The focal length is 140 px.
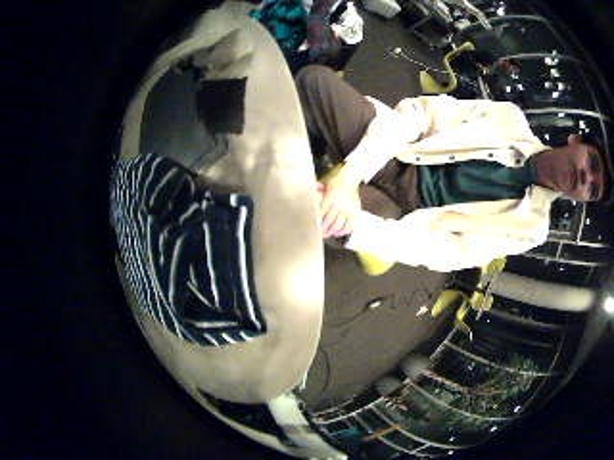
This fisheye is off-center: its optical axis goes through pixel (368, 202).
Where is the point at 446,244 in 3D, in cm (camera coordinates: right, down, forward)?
(18.3, 9.9, 30.8)

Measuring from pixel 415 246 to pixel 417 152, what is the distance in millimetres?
263

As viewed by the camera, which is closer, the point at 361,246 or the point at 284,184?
the point at 284,184

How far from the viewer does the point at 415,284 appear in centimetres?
153.2

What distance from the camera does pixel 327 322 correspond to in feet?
3.04

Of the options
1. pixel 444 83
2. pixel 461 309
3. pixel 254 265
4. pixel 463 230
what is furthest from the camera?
pixel 461 309

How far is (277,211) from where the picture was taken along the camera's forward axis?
13.2 cm

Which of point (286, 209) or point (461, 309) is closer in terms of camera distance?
point (286, 209)

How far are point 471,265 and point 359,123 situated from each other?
48.8 cm

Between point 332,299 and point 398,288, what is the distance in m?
0.72

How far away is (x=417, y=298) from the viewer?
1.60 metres

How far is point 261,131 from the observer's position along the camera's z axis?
116 millimetres

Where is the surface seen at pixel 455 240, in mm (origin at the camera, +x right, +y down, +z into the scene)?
(216, 94, 318)

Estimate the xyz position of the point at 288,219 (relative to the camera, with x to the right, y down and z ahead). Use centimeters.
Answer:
(-8.3, 1.8, 13.8)

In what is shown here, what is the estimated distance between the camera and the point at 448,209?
1.134ft

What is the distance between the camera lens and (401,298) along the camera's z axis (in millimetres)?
1413

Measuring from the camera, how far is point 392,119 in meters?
0.34

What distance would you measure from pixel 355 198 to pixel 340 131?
0.20m

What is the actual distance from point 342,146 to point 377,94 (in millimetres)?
1067

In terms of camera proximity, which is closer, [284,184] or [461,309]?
[284,184]

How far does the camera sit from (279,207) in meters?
0.13

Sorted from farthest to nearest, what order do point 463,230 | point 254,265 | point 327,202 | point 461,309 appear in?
point 461,309 > point 463,230 > point 327,202 > point 254,265

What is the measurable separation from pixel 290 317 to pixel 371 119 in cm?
45.6
